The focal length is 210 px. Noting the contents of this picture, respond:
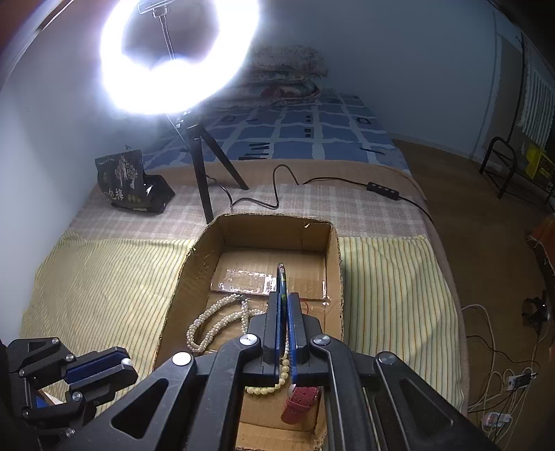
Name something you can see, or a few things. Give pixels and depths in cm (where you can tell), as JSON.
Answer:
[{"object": "ring light", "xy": [180, 56]}, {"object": "black snack bag", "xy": [133, 180], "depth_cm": 36.2}, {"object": "red-strapped watch", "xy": [299, 402], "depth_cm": 13.9}, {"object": "shallow cardboard box", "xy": [250, 228], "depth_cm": 29.5}, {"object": "thin bangle", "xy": [282, 277]}]

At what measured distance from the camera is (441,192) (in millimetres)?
925

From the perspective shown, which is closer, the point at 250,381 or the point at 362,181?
the point at 250,381

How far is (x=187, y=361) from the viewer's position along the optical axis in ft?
0.20

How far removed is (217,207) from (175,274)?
16.0 centimetres

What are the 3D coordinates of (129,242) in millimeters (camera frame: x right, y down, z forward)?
(-302, 3, 355)

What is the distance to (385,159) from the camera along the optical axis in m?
0.51

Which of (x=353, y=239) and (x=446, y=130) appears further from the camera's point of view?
(x=446, y=130)

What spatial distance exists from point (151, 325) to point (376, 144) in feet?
2.41

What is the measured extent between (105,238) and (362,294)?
0.53m

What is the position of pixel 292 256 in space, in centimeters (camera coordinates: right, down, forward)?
(1.9, 2.2, 30.3)

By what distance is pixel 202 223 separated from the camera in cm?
38.0

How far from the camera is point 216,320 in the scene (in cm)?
24.9

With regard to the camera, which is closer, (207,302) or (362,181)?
(207,302)

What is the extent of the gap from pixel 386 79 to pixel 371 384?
1644 millimetres

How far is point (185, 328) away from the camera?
0.712ft

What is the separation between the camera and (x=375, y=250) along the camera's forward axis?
11.76 inches

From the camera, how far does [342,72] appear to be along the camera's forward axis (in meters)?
1.04
